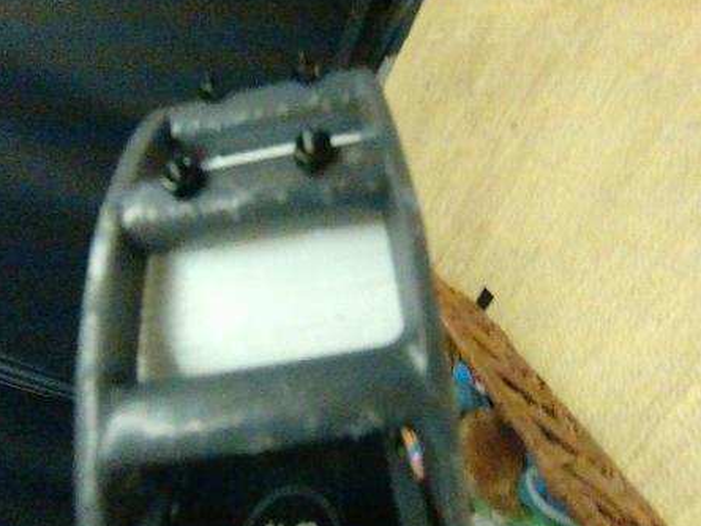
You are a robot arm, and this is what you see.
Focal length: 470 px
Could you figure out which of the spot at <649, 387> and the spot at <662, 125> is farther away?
the spot at <662, 125>
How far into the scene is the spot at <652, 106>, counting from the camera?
27.3 centimeters
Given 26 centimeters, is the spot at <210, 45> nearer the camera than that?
no
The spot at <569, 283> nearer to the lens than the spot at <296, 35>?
yes
